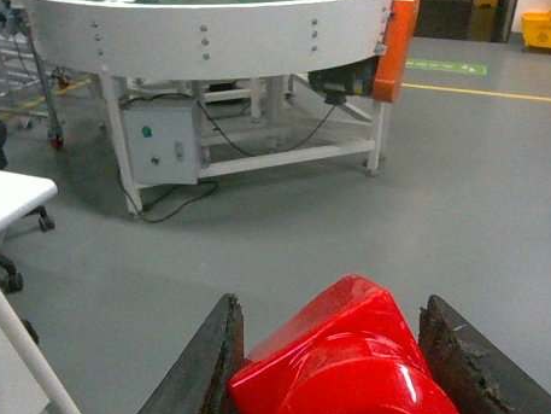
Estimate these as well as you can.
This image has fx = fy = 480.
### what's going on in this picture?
a gripper is holding a shiny red object above a grey floor, with a big white round-topped machine on legs in the background.

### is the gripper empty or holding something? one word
holding

### Which is the more faraway one, the surface at (194, 141) or the red block located at (357, 400)?
surface at (194, 141)

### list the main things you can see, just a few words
red object, dark gripper fingers, white machine, control box, cables, grey floor

